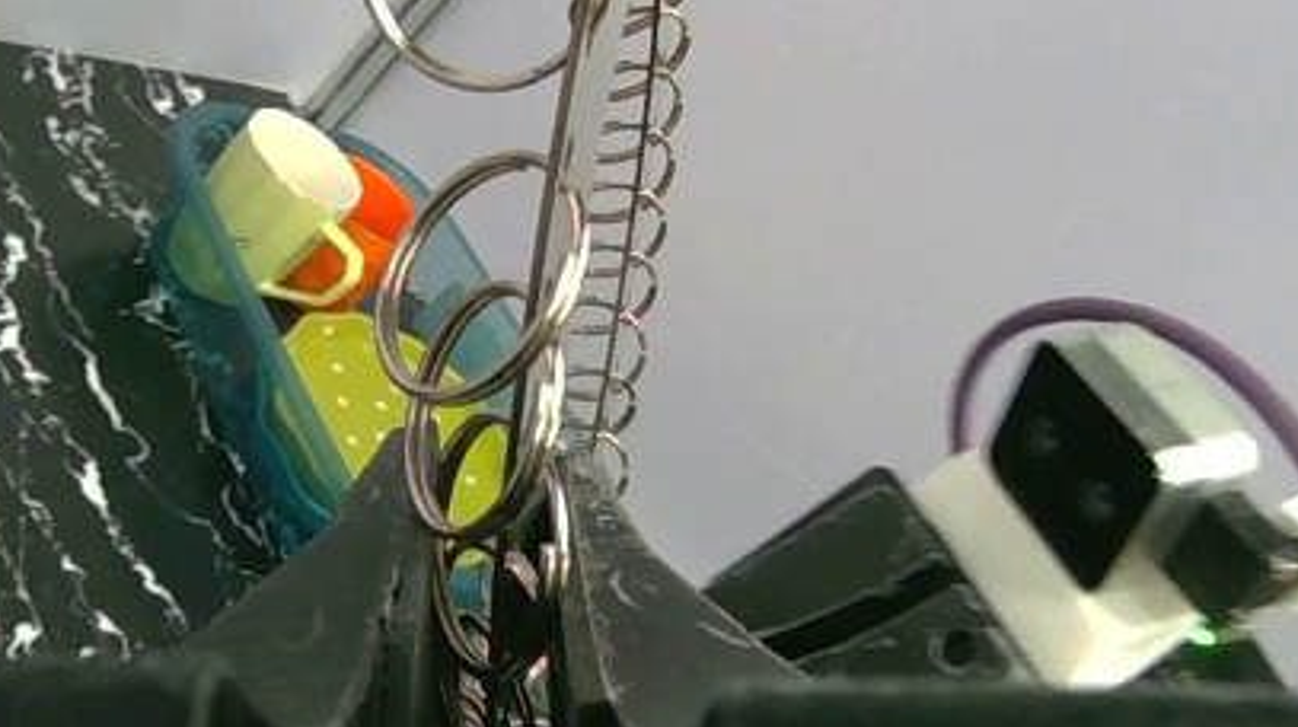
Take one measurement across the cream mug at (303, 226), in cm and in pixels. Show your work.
Physical size ≈ 11.9 cm
Opposite edges: (252, 120), (338, 298)
Apparent size = √((338 - 252)² + (298 - 120)²) = 198 px
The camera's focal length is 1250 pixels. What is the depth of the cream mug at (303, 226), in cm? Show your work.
Distance = focal length · physical size / apparent size = 1250 · 11.9 / 198 = 75.1 cm
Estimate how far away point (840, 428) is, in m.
0.880
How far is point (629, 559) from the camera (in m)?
0.102
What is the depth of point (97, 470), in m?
0.643
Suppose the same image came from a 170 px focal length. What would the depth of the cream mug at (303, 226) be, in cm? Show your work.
Distance = focal length · physical size / apparent size = 170 · 11.9 / 198 = 10.2 cm
